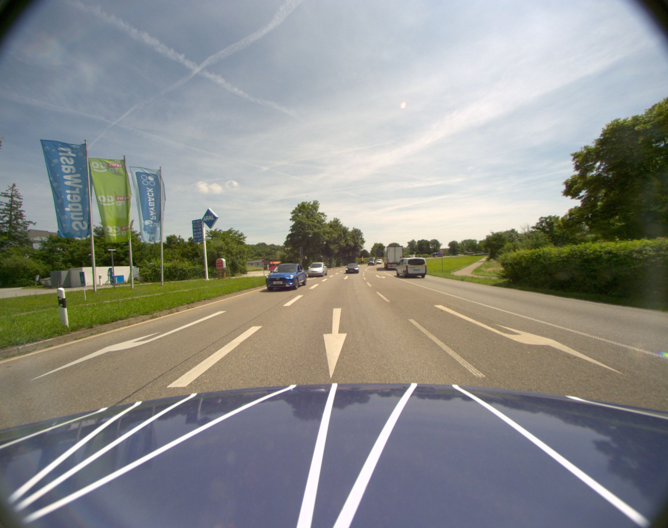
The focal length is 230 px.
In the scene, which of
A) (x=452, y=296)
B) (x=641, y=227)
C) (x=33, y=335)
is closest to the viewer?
(x=33, y=335)

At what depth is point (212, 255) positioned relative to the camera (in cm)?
3342

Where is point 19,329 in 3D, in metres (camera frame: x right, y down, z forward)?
(-8.32, 1.64, 6.18)

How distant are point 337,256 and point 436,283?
4794 cm

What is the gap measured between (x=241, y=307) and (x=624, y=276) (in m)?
13.8

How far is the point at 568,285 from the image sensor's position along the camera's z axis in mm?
9967

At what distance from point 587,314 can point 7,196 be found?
70529 mm

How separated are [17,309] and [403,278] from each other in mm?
23749

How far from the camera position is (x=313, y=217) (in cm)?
4826

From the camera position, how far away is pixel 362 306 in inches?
350

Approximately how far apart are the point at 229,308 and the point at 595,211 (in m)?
21.4

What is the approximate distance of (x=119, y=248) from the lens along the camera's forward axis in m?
33.2

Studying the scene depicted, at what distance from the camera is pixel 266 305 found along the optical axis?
1006 cm

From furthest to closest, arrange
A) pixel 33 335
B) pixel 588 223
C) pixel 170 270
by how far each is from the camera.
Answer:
pixel 170 270, pixel 588 223, pixel 33 335

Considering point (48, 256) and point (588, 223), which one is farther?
point (48, 256)

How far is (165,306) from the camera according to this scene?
29.2ft

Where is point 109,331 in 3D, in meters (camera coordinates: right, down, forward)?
(-6.00, 1.72, 6.23)

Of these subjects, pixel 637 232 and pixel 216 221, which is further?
pixel 216 221

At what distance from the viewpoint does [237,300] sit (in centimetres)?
1174

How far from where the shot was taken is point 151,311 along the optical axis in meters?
8.16

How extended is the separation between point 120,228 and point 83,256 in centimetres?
3019

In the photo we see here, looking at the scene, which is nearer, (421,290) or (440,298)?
(440,298)

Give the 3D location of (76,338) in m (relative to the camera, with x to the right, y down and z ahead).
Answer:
(-6.14, 1.70, 5.57)
